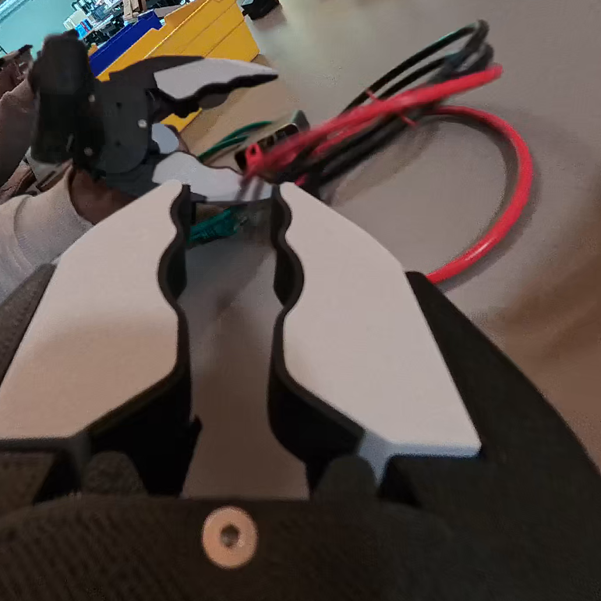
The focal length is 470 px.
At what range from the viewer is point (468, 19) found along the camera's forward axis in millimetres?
366

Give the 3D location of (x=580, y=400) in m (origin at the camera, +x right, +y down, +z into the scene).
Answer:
(0.087, 0.029, 0.174)

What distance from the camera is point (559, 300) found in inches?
7.72

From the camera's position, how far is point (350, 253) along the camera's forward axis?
0.103 meters

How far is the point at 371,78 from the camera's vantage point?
1.276 ft

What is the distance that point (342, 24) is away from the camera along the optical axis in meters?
0.514

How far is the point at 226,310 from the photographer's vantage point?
0.297m

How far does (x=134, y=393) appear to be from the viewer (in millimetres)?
70

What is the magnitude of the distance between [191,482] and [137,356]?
17.4 centimetres

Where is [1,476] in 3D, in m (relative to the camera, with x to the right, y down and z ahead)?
(-0.038, 0.022, 0.060)

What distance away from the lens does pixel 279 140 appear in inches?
12.77

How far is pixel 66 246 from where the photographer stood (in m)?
0.373

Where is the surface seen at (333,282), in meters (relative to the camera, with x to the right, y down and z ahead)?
(0.006, -0.005, 0.095)
